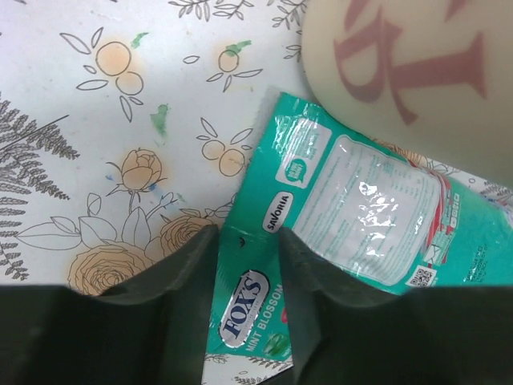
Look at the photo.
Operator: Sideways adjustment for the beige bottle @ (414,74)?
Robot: 1.4in to the right
